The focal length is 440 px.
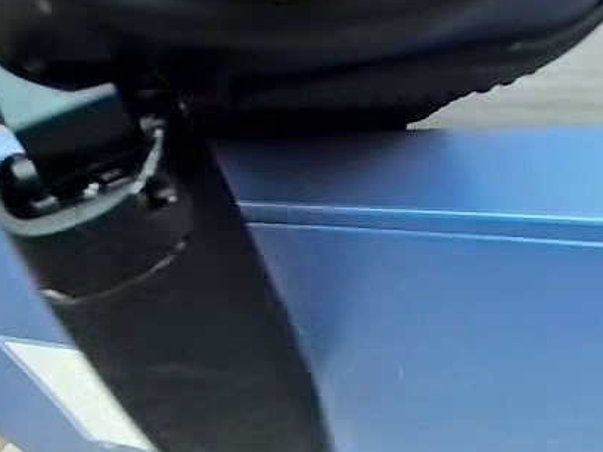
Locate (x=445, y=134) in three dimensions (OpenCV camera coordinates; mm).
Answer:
(28, -18, 92)

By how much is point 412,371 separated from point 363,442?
0.133 feet

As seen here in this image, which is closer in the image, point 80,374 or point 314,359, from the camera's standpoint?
point 314,359

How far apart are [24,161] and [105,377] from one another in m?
0.033

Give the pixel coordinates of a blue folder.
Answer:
(485, 365)

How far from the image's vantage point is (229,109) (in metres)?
0.075

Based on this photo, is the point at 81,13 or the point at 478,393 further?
the point at 478,393

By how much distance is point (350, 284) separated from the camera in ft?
0.287

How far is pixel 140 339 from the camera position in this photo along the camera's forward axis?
6.0cm

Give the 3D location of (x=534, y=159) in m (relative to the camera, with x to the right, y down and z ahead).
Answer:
(0.041, -0.012, 0.083)

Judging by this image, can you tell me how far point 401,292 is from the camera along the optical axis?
0.087m

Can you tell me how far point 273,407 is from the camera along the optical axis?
0.075 metres

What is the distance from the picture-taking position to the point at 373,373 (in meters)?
0.105

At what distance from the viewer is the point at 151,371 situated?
0.206ft

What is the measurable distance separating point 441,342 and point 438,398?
0.067 ft

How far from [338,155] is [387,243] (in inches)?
0.82

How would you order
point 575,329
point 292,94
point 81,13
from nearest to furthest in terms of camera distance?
point 81,13
point 292,94
point 575,329

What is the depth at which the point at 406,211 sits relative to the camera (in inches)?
3.08
